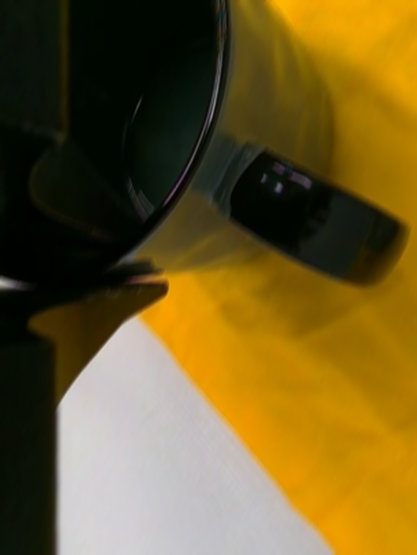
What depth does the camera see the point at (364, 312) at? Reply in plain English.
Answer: Approximately 159 mm.
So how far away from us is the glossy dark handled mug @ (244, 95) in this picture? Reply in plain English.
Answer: Roughly 102 mm.
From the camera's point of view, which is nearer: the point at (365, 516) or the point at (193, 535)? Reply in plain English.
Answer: The point at (365, 516) is closest.
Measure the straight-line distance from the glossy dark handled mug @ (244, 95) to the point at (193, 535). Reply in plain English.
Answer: roughly 163 mm
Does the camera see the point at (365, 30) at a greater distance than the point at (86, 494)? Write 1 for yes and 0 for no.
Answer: 0
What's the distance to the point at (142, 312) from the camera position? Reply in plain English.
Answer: It's roughly 214 mm from the lens.
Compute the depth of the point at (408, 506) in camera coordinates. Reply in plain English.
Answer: 150 mm, roughly.
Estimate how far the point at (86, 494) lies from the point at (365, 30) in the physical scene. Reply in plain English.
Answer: Around 212 mm.
